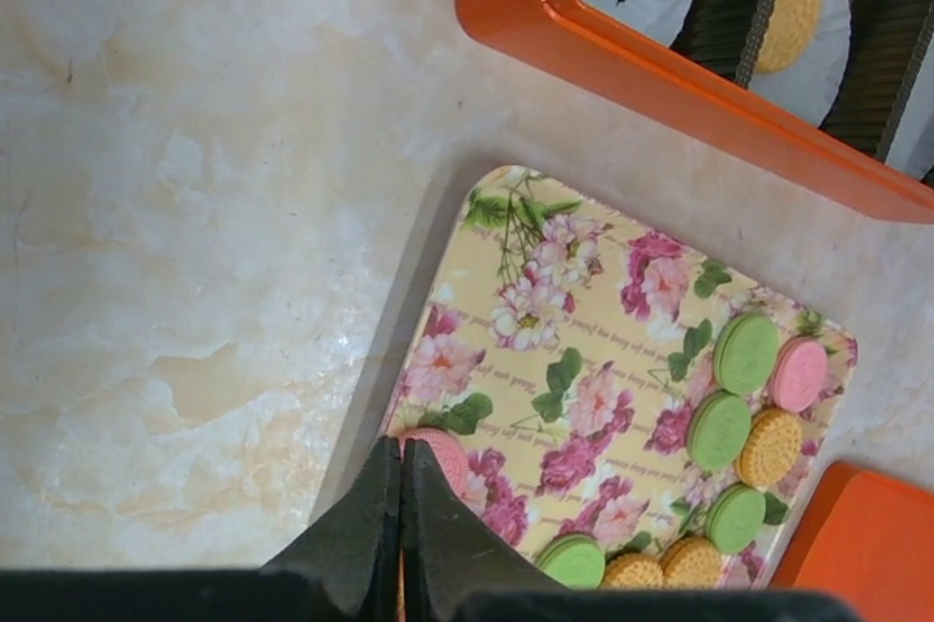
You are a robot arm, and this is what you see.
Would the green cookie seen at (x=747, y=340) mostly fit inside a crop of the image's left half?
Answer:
no
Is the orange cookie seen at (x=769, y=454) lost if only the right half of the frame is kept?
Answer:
no
